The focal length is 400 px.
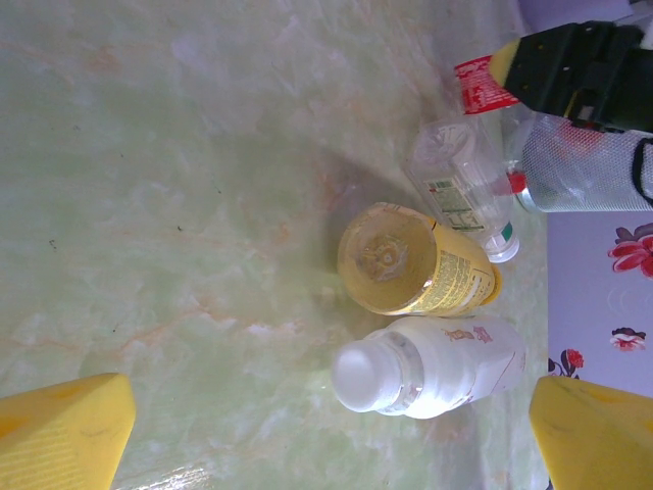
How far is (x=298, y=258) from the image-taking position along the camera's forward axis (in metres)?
0.249

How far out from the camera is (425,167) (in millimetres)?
336

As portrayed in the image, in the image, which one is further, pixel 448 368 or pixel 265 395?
pixel 448 368

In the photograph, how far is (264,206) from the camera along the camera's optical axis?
9.10 inches

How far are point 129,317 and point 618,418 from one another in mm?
173

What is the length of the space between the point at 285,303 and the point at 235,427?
0.235 ft

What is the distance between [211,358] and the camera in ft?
0.666

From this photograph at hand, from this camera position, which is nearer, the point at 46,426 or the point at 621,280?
the point at 46,426

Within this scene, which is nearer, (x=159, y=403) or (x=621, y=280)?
(x=159, y=403)

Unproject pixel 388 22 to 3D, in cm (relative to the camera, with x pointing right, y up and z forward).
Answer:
(5.1, 18.4, 33.1)

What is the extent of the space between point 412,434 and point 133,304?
0.857ft

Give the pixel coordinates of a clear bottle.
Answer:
(464,194)

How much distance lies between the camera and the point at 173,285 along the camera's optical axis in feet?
0.624

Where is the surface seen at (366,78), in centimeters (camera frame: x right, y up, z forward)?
(3.1, 12.8, 30.7)

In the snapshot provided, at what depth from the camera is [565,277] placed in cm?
68.5

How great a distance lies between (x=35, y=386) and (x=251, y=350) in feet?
0.325

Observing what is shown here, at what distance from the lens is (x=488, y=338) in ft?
1.028

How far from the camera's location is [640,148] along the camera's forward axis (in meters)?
0.434
